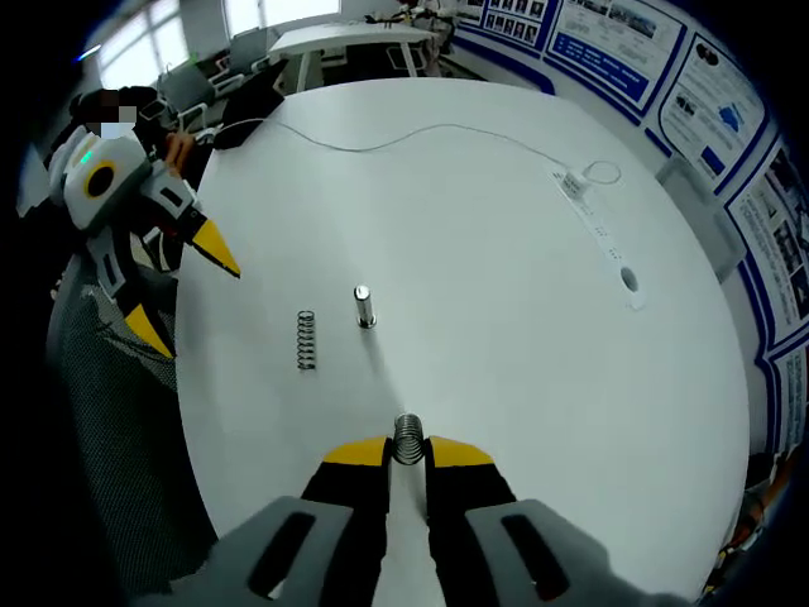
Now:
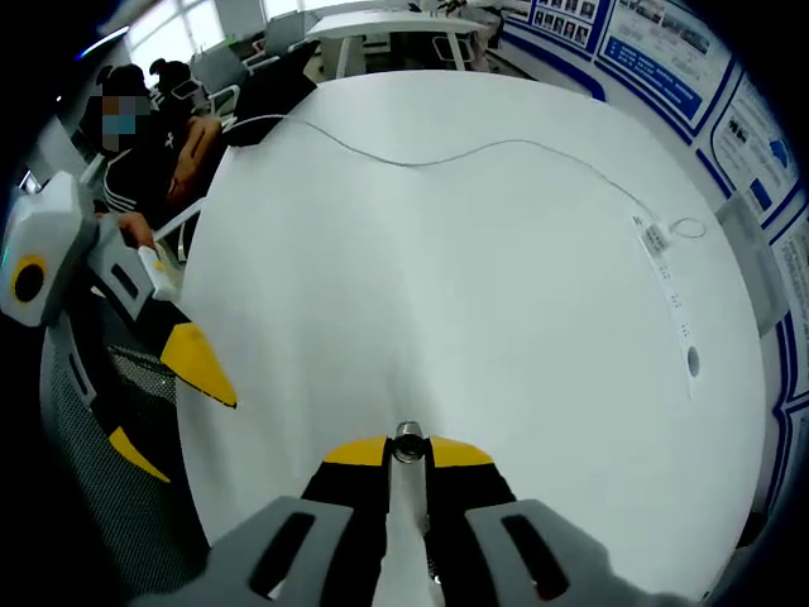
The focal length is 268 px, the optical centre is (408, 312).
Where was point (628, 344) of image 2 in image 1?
[550, 258]
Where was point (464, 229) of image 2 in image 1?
[401, 186]
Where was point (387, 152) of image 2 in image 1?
[344, 142]
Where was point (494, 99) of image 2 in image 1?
[433, 97]
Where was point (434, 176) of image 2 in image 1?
[379, 155]
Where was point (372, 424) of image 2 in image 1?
[337, 315]
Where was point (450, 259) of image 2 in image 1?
[391, 205]
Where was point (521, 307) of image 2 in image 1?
[447, 231]
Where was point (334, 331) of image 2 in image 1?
[307, 256]
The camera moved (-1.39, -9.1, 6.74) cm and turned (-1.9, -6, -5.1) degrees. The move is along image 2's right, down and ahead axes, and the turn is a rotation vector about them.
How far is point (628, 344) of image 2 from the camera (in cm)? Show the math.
In image 1: (550, 258)
Lens distortion: too large to triangulate
Estimated depth ≈ 20.0 cm
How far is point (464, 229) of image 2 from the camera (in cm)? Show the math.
In image 1: (401, 186)
Lens distortion: too large to triangulate
Estimated depth ≈ 23.9 cm
